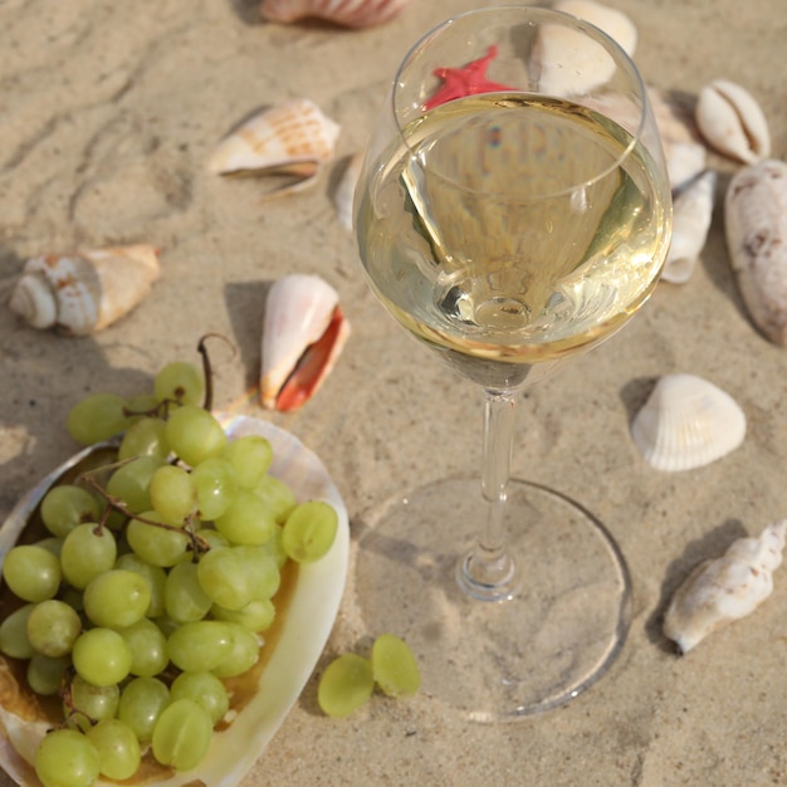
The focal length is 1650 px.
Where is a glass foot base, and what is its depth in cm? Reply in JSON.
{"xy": [507, 630], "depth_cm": 49.2}
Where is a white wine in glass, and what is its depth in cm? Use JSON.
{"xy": [507, 308], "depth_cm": 41.7}
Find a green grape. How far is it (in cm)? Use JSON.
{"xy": [182, 734], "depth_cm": 42.9}
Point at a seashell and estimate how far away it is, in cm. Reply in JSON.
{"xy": [84, 287], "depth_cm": 56.1}
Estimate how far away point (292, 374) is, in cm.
55.8
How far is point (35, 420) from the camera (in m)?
0.54
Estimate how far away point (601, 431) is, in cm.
53.9
